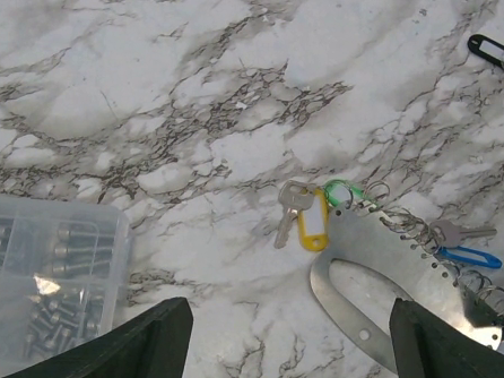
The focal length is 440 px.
Someone told to hand over the left one of the black-tagged key at (483, 45) and the yellow-tagged key at (312, 220), as seen in this photo, gives the black-tagged key at (483, 45). Was that wrong?
a) yes
b) no
Answer: a) yes
If I crop a thin strip at a time from the right side, which of the yellow-tagged key at (312, 220) or the black-tagged key at (483, 45) stays in the picture longer?
a) the yellow-tagged key
b) the black-tagged key
Answer: a) the yellow-tagged key
If this image were a map with north pointing down, which of the black-tagged key at (483, 45) or the yellow-tagged key at (312, 220) would lie further north?
a) the black-tagged key
b) the yellow-tagged key
Answer: b) the yellow-tagged key
